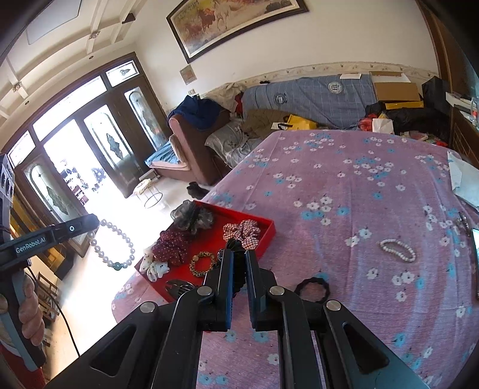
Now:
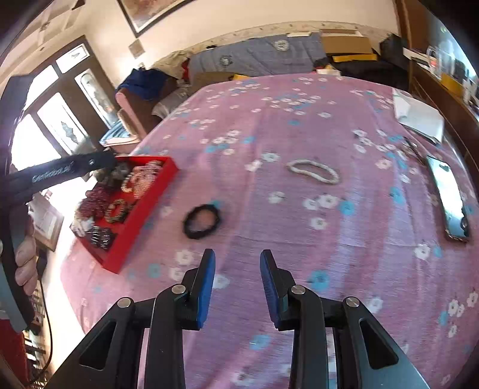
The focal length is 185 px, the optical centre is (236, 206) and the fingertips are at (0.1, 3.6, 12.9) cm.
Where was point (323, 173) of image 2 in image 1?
[405, 252]
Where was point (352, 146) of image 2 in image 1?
[423, 224]
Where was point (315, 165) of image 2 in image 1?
[399, 244]
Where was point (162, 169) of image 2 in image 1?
[262, 233]
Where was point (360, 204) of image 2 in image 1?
[428, 279]
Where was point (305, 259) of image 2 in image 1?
[391, 324]
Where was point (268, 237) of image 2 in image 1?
[368, 308]
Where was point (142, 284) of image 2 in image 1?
[247, 347]
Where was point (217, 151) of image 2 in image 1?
[314, 219]
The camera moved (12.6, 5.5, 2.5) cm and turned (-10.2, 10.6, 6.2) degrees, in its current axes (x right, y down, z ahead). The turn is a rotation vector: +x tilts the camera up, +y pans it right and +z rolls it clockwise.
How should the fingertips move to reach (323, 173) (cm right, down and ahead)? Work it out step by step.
Same point in image 1: (405, 252)
Lens distortion: too large to triangulate
Depth by eye ≈ 24.2 cm
Right of the camera ≈ 12.6 cm
Down from the camera ≈ -4.8 cm
Offset = (right, down, depth) − fingertips = (12.6, -4.8, 24.2) − (0.1, 3.6, 12.9) = (12.5, -8.4, 11.3) cm
Is that point where the fingertips would close? no
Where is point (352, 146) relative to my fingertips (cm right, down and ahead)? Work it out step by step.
Same point in image 1: (423, 224)
Lens distortion: too large to triangulate
Depth by eye ≈ 25.4 cm
Right of the camera ≈ 19.5 cm
Down from the camera ≈ -10.2 cm
Offset = (right, down, depth) − fingertips = (19.5, -10.2, 25.4) − (0.1, 3.6, 12.9) = (19.4, -13.8, 12.5) cm
Is that point where the fingertips would close? no
